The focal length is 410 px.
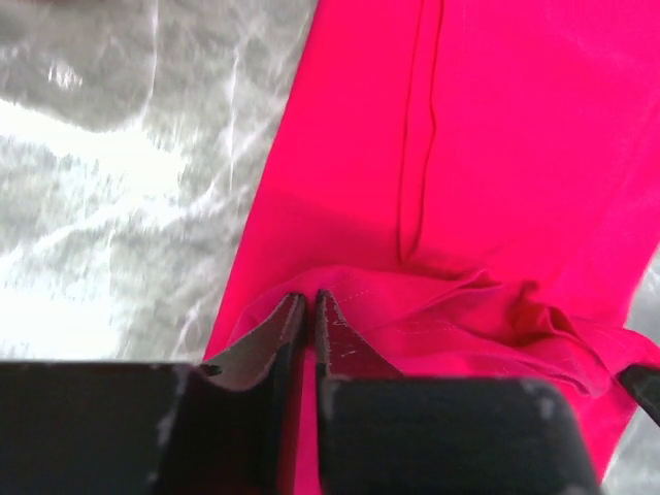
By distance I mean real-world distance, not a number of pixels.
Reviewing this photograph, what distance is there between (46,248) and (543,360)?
24.5cm

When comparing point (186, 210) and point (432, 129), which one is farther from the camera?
point (432, 129)

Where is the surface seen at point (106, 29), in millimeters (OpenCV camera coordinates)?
(-87, -87, 157)

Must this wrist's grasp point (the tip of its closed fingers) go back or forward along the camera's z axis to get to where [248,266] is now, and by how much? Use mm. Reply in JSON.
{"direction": "forward", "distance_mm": 35}

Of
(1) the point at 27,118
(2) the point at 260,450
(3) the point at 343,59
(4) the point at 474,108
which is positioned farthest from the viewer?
(4) the point at 474,108

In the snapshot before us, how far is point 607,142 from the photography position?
9.17 inches

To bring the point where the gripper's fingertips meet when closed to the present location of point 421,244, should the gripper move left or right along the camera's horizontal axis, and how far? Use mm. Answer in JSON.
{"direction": "right", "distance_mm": 53}

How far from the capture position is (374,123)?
0.193 metres

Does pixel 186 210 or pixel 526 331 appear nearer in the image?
pixel 186 210

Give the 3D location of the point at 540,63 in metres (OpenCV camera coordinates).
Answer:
(0.113, -0.099, 0.213)

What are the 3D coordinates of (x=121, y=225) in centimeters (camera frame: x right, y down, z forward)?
(-8.6, -1.0, 16.7)

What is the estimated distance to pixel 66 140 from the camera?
0.157m

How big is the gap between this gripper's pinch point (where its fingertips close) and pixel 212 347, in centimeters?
6.4

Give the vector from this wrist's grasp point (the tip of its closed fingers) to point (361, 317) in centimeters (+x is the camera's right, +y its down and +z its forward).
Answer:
(2.1, 1.4, 3.9)

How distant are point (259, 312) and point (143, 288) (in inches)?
1.99

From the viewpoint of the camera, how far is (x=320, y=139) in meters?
0.186

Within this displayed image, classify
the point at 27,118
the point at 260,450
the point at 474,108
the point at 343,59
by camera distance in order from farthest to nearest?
the point at 474,108, the point at 343,59, the point at 27,118, the point at 260,450

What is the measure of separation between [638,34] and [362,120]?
0.569ft

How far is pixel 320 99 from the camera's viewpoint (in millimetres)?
184

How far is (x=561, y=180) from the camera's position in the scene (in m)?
0.228

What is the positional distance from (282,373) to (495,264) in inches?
7.07

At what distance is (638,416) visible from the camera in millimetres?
289

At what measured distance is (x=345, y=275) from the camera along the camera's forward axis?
0.193 m

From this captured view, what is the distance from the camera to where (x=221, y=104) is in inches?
6.84

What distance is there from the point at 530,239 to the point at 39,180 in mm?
238

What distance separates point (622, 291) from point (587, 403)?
0.076m

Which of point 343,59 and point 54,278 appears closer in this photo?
point 54,278
